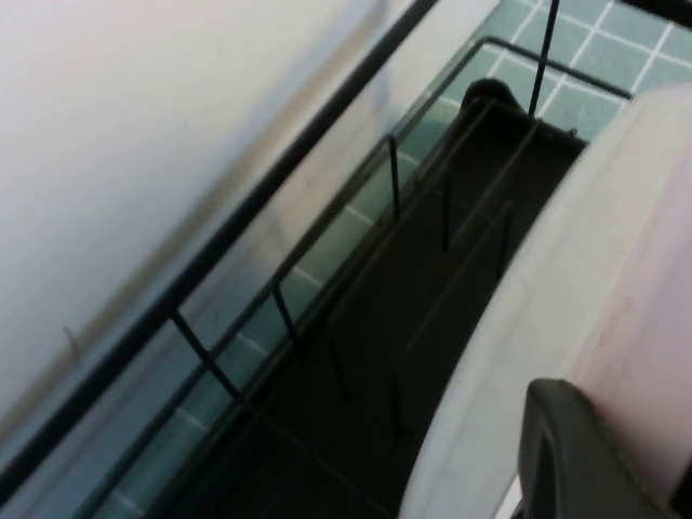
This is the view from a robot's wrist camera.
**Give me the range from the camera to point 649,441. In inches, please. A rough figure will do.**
4 in.

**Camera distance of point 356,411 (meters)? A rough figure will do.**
0.33 m.

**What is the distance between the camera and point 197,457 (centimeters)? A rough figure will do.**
33 cm.

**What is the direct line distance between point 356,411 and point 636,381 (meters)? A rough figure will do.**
0.24 m.

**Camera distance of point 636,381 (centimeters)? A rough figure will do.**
10 cm.

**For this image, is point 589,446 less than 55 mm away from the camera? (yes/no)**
No.

